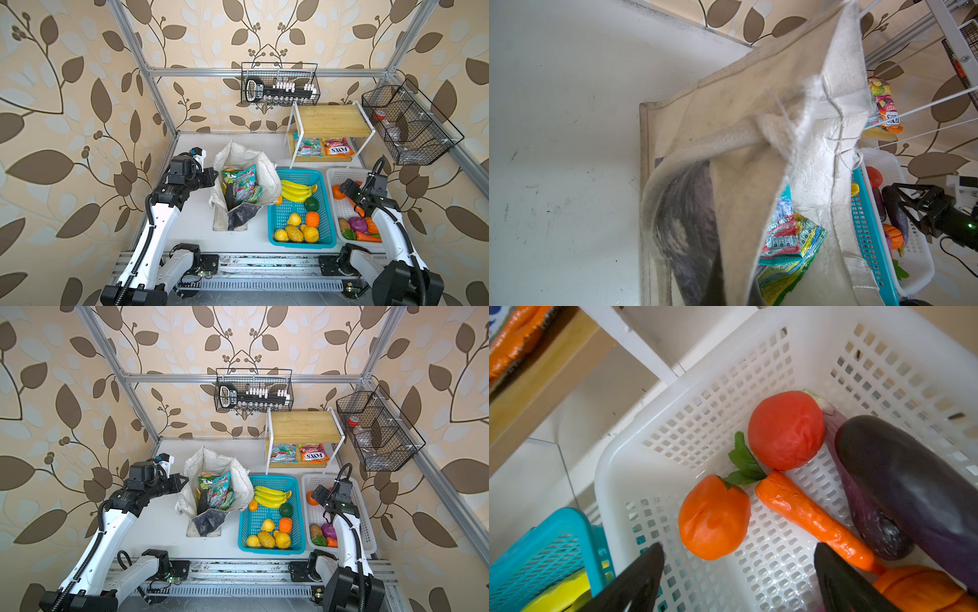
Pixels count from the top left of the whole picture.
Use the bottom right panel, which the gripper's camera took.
Find the offset of the red tomato at pixel (785, 430) from the fingertip point, expressed in the gripper frame. Answer in cm. Count right and up and forward as positive. +4.1, +3.8, +7.9
Find the offset of the dark eggplant at pixel (912, 478) from the fingertip point, expressed in the gripper frame. Answer in cm. Positive means right and up and forward. +10.7, +2.8, +2.5
Which way should the end effector shift to line up with the carrot at pixel (812, 517), left or right? right
Is the gripper going to be short of the carrot at pixel (812, 517) even after moving 8 cm in the direction it points? Return a boolean. False
Tool tip moves 8 cm along its heading. Still short of the round orange at pixel (714, 517) afterwards? Return a boolean. False
how far left-right is the round orange at pixel (714, 517) relative to the hand
Answer in cm. Use signs: + is right. -2.1
